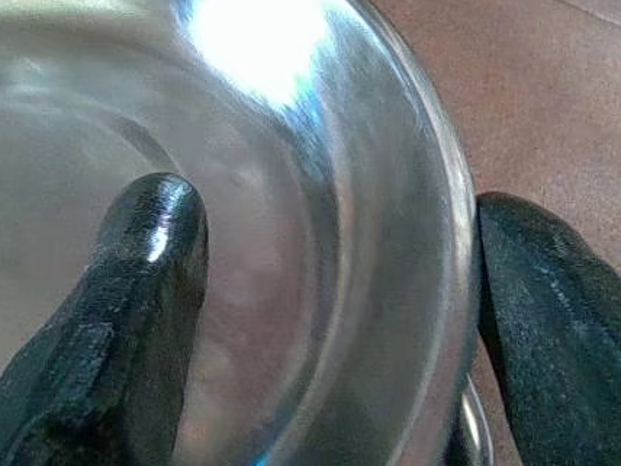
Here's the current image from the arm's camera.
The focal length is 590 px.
Query: Please verify whether the lens is less than 20 cm from the spot at [250, 372]. Write 1 for yes and 0 for no.
Result: 1
Query: Estimate, in the real 3D scene, the distance from the spot at [579, 373] to the spot at [68, 311].
Result: about 5.8 cm
Query: Estimate the distance from the camera to the spot at [150, 233].
Result: about 8.2 cm
